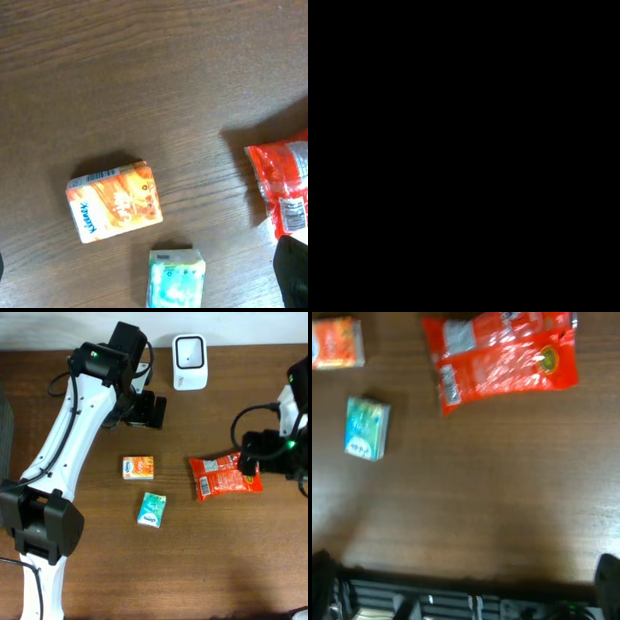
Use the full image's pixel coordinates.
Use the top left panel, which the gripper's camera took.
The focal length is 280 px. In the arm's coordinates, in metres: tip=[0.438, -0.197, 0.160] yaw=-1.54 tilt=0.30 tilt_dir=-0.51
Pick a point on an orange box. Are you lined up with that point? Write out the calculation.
Orange box: pixel (114, 204)
Spot straight below the gripper: (110, 155)
Gap right in the image ≈ 0.002 m
Gap up in the image ≈ -0.038 m
Image right, in the arm's axes = (cos(yaw), sin(yaw)) = (cos(-1.54), sin(-1.54)) = (0.031, -1.000)
Image up, in the arm's axes = (-sin(yaw), cos(yaw)) = (1.000, 0.031)
Move = gap right × image right + gap up × image up = 0.002 × (0.031, -1.000) + (-0.038) × (1.000, 0.031) = (-0.038, -0.003) m
Target = tip + move = (0.438, -0.197) + (-0.038, -0.003) = (0.400, -0.200) m
Distance to move = √((-0.038)² + (-0.003)²) = 0.038 m
Lined up (within 0.02 m)? 0.038 ≥ 0.02, so no
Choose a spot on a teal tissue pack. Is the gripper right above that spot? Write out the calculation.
Teal tissue pack: pixel (175, 278)
Spot straight below the gripper: (110, 155)
Gap right in the image ≈ 0.058 m
Gap up in the image ≈ -0.117 m
Image right, in the arm's axes = (cos(yaw), sin(yaw)) = (cos(-1.54), sin(-1.54)) = (0.031, -1.000)
Image up, in the arm's axes = (-sin(yaw), cos(yaw)) = (1.000, 0.031)
Move = gap right × image right + gap up × image up = 0.058 × (0.031, -1.000) + (-0.117) × (1.000, 0.031) = (-0.115, -0.062) m
Target = tip + move = (0.438, -0.197) + (-0.115, -0.062) = (0.323, -0.259) m
Distance to move = √((-0.115)² + (-0.062)²) = 0.131 m
Lined up (within 0.02 m)? 0.131 ≥ 0.02, so no
